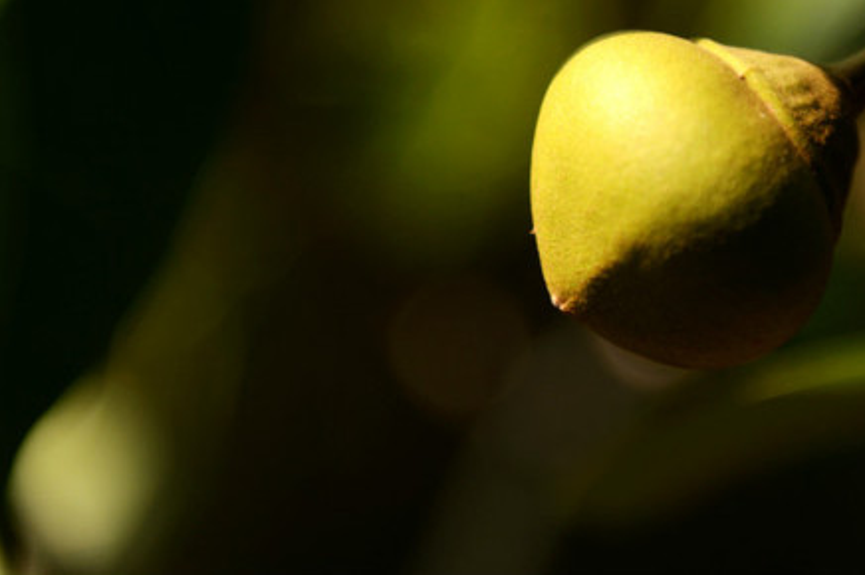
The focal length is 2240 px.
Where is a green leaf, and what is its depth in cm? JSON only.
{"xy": [44, 157], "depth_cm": 17.2}
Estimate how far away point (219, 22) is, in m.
0.18
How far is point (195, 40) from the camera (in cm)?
17.9
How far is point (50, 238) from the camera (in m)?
0.17
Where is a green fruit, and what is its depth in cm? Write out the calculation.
Position in the image: (691, 195)
Endpoints: (663, 36), (719, 365)
Size in pixels = sqrt((719 - 663)^2 + (365 - 36)^2) = 334 px
Real size: about 1.8 cm
Depth = focal length * real size / size in pixels = 2240 * 1.8 / 334 = 12.1 cm
